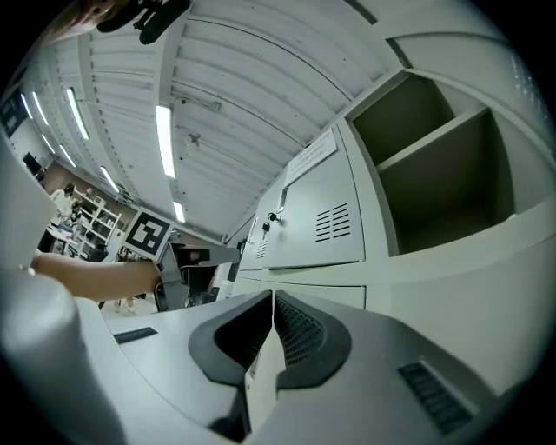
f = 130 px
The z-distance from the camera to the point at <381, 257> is 126 mm.
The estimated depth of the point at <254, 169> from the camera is 1907 mm.
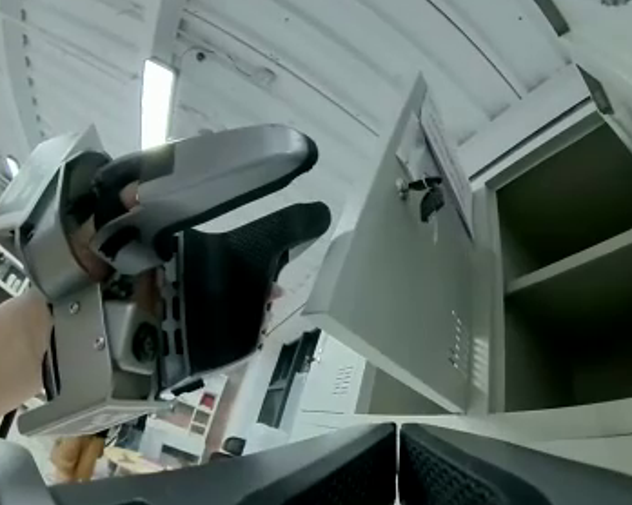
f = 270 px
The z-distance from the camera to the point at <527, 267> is 418 mm.
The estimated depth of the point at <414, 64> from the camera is 1233 mm.
